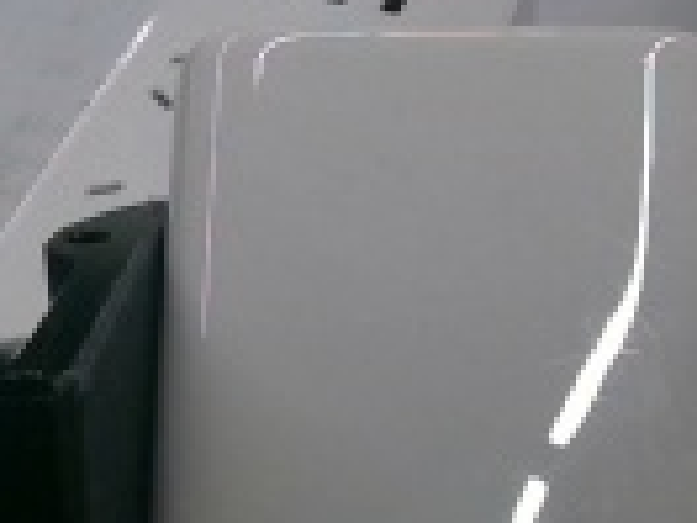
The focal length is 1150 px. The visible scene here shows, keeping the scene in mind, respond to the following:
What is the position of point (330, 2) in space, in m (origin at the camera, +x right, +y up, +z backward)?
(-0.005, 0.064, -0.283)

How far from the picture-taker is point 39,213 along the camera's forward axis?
0.810ft

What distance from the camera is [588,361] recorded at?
94mm

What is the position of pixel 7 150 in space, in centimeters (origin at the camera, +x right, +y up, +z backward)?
(-9.1, 3.0, -30.6)

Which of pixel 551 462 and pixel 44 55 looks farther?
pixel 44 55

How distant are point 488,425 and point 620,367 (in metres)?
0.012

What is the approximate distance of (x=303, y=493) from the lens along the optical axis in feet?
0.297

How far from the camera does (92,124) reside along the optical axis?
0.264 m

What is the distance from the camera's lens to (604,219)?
9.8 centimetres

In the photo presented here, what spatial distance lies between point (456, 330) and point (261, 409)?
0.057 feet

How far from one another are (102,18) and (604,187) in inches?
10.38

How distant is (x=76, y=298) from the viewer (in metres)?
0.090

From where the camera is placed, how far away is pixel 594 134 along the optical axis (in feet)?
0.332

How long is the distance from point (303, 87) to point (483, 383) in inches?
1.29

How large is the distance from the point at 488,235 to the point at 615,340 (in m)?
0.014

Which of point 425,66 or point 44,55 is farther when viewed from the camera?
point 44,55

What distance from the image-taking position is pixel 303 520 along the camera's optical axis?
90mm

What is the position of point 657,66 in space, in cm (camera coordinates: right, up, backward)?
(2.8, 1.8, -10.5)

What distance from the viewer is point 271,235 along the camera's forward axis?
0.099m

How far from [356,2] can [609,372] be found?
0.203m
